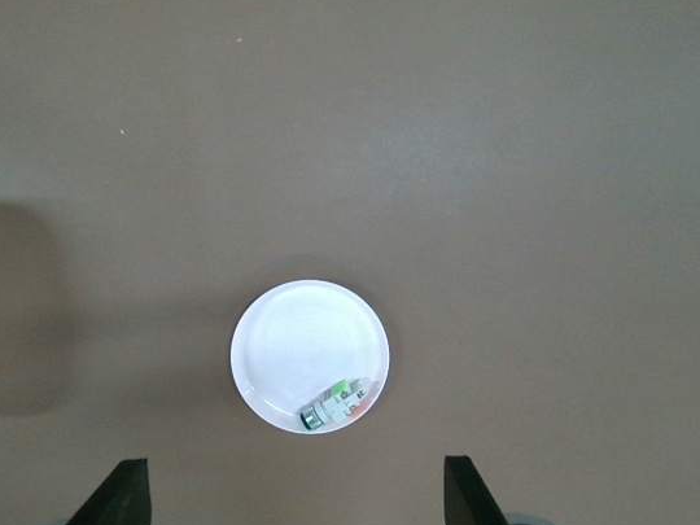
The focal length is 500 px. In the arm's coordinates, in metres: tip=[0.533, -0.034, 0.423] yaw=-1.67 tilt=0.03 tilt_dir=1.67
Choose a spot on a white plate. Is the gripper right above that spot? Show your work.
White plate: pixel (307, 335)
Where the gripper would land: (326, 292)
Error right in the image ≈ -0.022 m
Error up in the image ≈ -0.051 m
Image right, in the arm's axes = (cos(yaw), sin(yaw)) = (cos(-1.67), sin(-1.67)) = (-0.099, -0.995)
Image up, in the arm's axes = (-sin(yaw), cos(yaw)) = (0.995, -0.099)
Move = error right × image right + error up × image up = -0.022 × (-0.099, -0.995) + (-0.051) × (0.995, -0.099) = (-0.049, 0.027) m
New position = tip + move = (0.533, -0.034) + (-0.049, 0.027) = (0.484, -0.007) m
Distance to move = √((-0.049)² + 0.027²) = 0.056 m
Lined up (within 0.02 m)? 0.056 ≥ 0.02, so no
